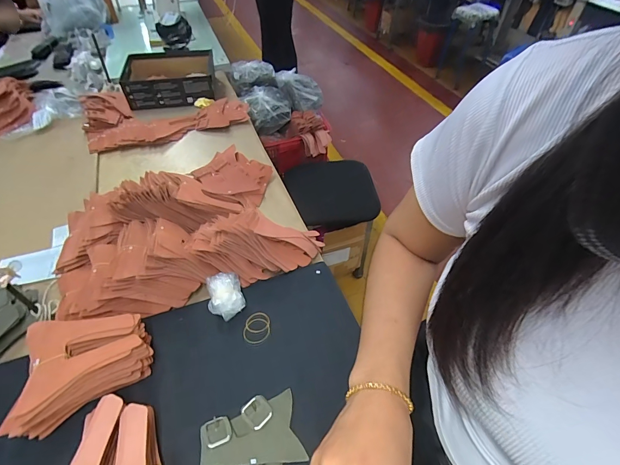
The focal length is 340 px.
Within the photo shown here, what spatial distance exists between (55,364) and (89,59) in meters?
1.477

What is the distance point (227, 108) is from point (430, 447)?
1193 millimetres

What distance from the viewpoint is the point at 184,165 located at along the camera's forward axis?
1113 millimetres

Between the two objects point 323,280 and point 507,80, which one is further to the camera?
point 323,280

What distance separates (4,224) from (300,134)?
3.420ft

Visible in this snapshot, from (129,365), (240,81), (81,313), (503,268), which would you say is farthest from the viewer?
(240,81)

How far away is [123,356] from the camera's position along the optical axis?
555 millimetres

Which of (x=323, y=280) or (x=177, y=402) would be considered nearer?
(x=177, y=402)

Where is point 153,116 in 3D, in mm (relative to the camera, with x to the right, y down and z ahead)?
(-603, -444, 1300)

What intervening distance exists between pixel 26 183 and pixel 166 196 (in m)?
0.566

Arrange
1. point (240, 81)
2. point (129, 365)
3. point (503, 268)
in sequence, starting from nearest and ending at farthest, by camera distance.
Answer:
point (503, 268) → point (129, 365) → point (240, 81)

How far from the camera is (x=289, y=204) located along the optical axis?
99.9 centimetres

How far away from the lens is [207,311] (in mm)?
669

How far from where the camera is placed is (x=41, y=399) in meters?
0.504

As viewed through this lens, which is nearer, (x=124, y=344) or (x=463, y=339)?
(x=463, y=339)

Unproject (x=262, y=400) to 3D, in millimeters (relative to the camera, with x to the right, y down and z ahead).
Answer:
(-82, 284, 570)

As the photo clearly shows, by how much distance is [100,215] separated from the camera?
0.774 m

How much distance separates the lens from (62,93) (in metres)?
1.283

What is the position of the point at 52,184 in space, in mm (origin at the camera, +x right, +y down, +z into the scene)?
(-796, -146, 1037)

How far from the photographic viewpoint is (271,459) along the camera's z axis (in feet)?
1.664

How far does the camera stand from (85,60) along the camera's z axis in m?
1.498

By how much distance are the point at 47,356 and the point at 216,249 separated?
12.88 inches

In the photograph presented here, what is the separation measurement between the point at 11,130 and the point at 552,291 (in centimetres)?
158.3
